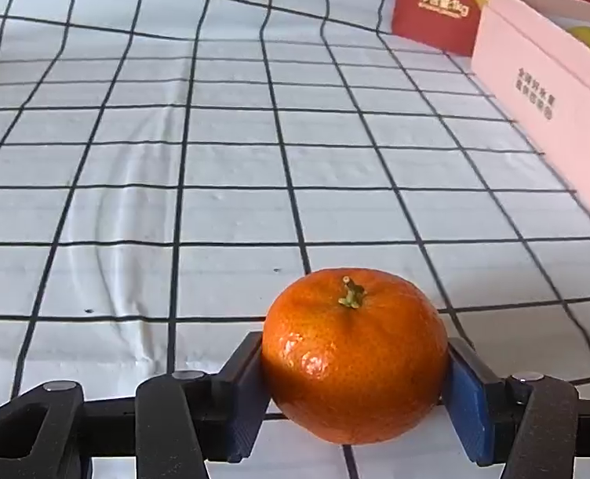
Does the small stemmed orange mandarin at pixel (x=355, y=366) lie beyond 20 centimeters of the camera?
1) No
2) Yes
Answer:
1)
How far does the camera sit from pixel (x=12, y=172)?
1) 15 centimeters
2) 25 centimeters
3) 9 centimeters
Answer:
2)
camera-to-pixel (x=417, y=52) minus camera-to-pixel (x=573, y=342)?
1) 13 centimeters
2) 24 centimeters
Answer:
2)
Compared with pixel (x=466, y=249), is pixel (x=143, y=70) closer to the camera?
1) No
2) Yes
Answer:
1)
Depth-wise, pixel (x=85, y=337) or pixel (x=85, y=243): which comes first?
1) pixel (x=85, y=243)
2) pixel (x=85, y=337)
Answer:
2)
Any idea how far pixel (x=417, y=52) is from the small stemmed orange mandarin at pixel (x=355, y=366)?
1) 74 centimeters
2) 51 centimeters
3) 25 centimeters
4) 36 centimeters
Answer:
4)
